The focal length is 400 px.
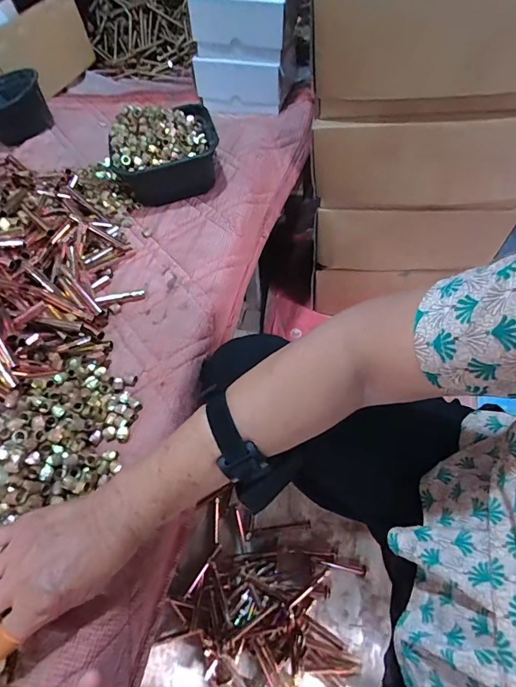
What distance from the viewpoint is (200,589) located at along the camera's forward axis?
2.416ft

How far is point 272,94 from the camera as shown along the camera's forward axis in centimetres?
76.3

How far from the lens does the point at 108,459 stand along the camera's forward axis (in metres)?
0.412

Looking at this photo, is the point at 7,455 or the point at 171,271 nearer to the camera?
the point at 7,455

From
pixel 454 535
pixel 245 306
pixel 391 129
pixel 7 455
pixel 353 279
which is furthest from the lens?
pixel 245 306

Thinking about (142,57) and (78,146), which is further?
(142,57)

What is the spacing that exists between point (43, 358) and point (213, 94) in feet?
2.078

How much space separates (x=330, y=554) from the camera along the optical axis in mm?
768

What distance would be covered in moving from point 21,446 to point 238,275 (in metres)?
0.362

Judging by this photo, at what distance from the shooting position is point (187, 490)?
0.341 metres

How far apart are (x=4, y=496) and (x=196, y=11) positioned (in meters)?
0.789

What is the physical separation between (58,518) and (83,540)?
0.030 m

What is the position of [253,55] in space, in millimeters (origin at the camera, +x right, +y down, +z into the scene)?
(-8, -527, 721)

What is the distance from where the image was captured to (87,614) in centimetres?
34.4

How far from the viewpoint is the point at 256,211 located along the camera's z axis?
0.679 m

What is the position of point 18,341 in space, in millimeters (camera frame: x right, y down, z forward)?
(-258, -3, 434)

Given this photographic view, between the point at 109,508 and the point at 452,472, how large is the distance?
31.0cm

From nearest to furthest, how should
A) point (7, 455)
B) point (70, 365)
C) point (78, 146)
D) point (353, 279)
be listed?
1. point (7, 455)
2. point (70, 365)
3. point (78, 146)
4. point (353, 279)

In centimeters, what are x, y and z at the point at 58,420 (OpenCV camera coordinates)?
(-20.6, 7.9, 42.0)

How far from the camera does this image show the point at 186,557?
779mm

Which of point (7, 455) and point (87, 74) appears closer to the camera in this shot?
point (7, 455)

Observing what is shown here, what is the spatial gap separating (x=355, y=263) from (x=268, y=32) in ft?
1.520

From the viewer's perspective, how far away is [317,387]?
0.324 m
